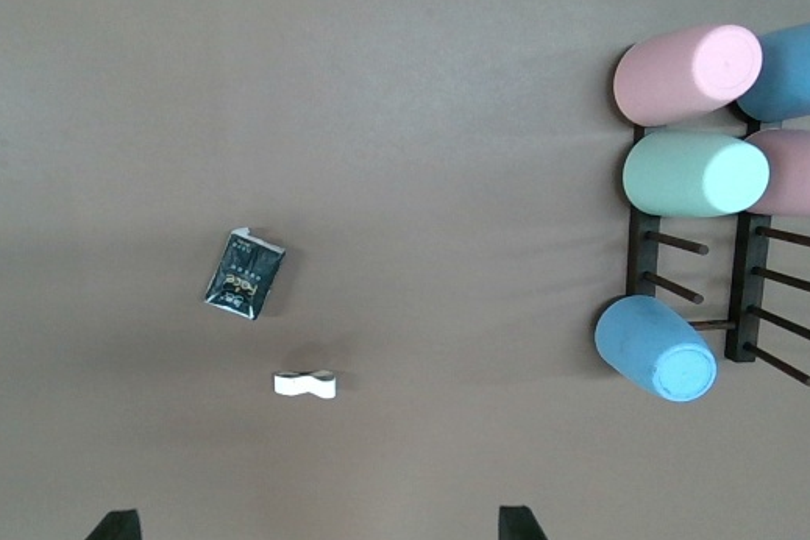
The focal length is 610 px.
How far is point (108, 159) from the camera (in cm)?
59.1
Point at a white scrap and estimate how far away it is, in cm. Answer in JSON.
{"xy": [306, 384], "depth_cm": 62.5}
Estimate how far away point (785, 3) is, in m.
0.56
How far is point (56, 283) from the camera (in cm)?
61.8
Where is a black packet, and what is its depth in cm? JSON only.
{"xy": [245, 275], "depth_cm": 58.1}
